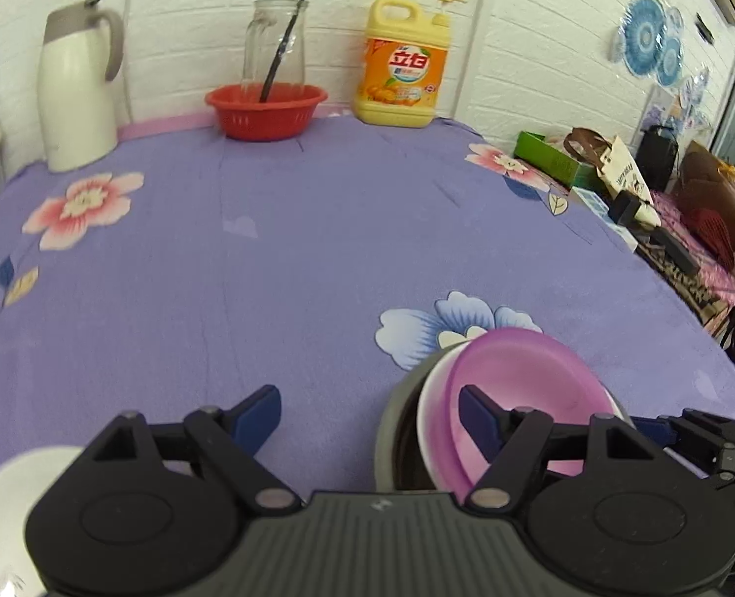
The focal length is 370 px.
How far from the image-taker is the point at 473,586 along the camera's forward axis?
0.038 meters

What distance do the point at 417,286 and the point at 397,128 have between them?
41.5cm

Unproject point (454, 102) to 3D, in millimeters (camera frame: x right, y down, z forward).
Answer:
(189, -436, 720)

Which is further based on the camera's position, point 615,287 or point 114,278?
point 615,287

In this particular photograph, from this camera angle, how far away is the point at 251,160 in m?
0.423

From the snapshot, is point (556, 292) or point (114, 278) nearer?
point (114, 278)

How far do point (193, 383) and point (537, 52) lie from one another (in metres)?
0.953

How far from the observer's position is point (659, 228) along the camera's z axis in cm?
65.1

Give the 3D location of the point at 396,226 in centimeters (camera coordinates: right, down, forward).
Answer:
(2.7, -6.9, 34.6)

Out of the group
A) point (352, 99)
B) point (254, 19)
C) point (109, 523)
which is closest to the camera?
point (109, 523)

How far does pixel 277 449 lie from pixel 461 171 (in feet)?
1.373

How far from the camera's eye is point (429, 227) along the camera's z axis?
1.156 feet

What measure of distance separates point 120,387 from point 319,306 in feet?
0.482

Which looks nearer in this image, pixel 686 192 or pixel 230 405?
pixel 230 405

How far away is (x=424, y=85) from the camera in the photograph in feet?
1.811

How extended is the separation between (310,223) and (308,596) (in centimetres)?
31.7

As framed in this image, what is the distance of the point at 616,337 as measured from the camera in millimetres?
270

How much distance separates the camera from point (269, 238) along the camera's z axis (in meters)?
0.306

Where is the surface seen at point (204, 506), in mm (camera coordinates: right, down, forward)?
(-30, 37, 54)

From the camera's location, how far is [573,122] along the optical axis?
0.866 meters

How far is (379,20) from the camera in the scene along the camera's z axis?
1.536ft

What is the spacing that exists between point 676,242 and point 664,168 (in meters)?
0.660

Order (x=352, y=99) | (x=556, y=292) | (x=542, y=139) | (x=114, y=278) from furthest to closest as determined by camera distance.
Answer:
(x=542, y=139)
(x=352, y=99)
(x=556, y=292)
(x=114, y=278)
